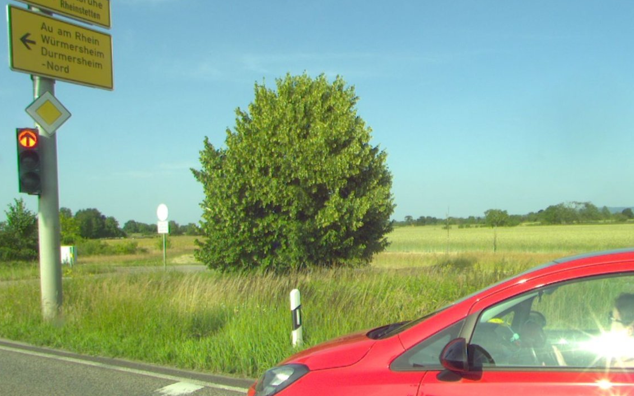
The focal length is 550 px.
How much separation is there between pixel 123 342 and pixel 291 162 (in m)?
10.1

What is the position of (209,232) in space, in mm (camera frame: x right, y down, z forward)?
(-3543, 1115, 18234)

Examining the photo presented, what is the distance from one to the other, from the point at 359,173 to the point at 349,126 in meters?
1.56

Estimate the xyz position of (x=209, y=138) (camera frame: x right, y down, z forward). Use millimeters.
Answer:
(-3586, -1886, 18676)

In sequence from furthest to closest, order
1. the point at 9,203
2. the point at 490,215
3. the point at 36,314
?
the point at 490,215 → the point at 9,203 → the point at 36,314

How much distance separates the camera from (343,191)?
1893cm

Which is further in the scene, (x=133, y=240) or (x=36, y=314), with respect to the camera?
(x=133, y=240)

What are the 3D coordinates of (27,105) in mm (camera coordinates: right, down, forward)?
(-5258, -1611, 10331)

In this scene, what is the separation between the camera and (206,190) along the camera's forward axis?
65.0 feet

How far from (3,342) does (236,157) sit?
9927mm

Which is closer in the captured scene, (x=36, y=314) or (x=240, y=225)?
(x=36, y=314)

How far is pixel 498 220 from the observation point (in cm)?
3900

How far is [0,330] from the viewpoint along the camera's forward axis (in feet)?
30.8

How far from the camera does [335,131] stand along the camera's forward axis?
18.2 m

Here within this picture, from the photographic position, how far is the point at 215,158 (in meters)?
18.7

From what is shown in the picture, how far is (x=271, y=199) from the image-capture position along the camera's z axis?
17.6 metres

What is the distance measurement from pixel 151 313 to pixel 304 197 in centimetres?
878

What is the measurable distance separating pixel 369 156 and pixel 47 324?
40.0 ft

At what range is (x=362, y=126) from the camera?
18.9 metres

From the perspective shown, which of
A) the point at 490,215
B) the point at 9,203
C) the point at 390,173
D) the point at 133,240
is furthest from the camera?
the point at 133,240

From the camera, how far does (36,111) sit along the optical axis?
34.1 feet

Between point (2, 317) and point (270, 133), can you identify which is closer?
point (2, 317)

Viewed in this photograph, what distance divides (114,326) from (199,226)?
9802 millimetres
